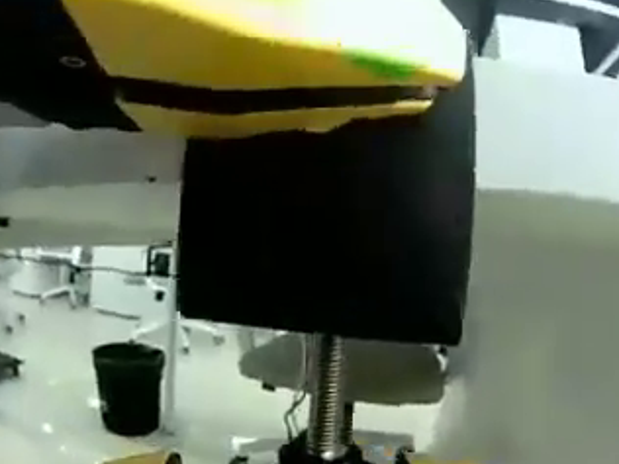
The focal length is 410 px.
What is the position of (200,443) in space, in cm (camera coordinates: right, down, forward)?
(-34.5, 67.5, 116.9)

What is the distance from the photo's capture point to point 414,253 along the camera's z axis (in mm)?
61

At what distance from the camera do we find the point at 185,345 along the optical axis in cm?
211.9

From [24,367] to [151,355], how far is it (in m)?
0.798

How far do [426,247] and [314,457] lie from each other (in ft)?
0.187

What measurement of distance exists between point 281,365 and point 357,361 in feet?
0.611

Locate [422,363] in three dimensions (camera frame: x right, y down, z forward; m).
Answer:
(0.268, 0.306, 0.917)

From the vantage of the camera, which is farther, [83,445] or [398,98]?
[83,445]

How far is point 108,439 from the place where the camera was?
1.078 m

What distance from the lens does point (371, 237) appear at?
6.3 centimetres

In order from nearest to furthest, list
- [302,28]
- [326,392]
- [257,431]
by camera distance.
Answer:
[302,28] → [326,392] → [257,431]

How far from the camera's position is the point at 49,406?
1192 millimetres

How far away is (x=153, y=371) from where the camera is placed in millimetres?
1200

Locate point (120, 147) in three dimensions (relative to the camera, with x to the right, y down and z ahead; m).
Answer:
(-0.037, -0.017, 0.075)

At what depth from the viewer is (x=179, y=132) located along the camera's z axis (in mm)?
67

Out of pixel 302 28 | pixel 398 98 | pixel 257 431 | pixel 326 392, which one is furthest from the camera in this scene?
pixel 257 431

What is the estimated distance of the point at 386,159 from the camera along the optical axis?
62 mm

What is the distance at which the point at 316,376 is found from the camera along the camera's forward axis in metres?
0.088

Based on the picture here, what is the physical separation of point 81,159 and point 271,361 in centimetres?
83.5

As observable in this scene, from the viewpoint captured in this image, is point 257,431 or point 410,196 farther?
point 257,431

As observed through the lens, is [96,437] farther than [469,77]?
Yes

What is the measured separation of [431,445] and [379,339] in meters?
1.352

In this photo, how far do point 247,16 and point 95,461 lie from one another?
1280mm
